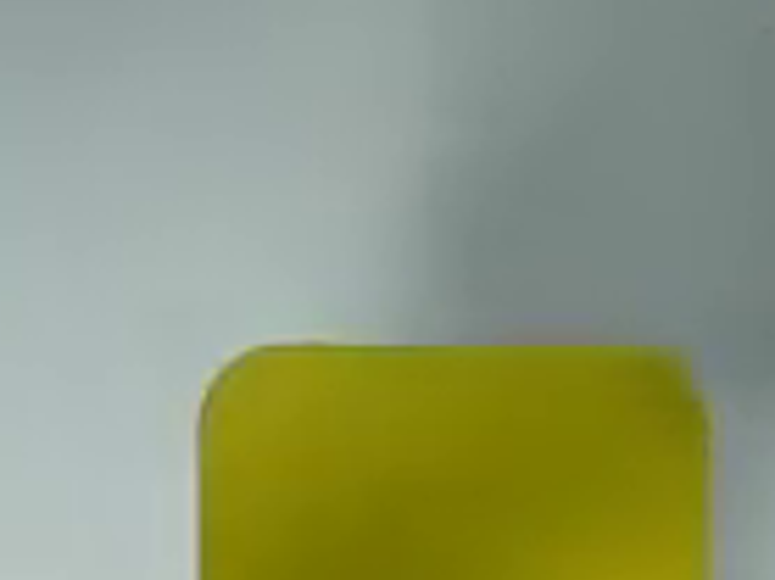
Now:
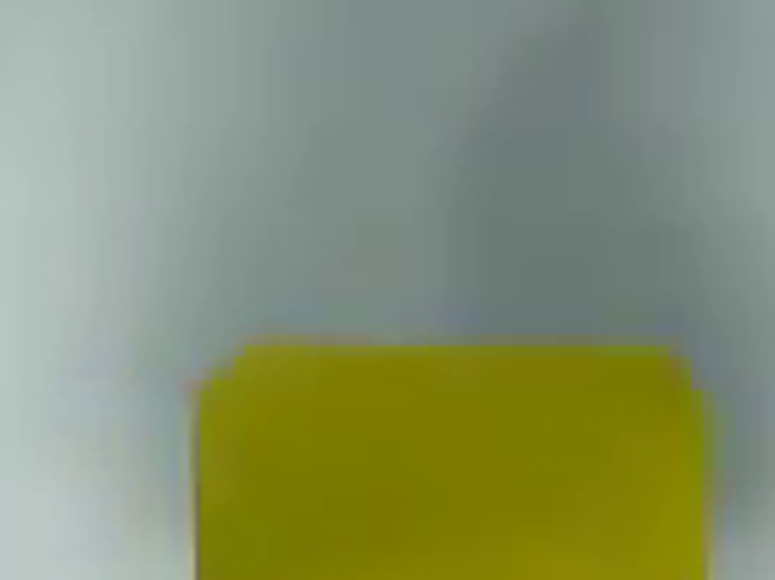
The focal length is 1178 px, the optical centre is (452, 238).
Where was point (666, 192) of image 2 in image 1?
out of view
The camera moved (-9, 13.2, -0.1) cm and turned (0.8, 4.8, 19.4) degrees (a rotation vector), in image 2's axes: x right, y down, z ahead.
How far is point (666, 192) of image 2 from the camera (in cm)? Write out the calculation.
Same point in image 1: out of view, so can't triangulate
Estimated depth ≈ 17.9 cm
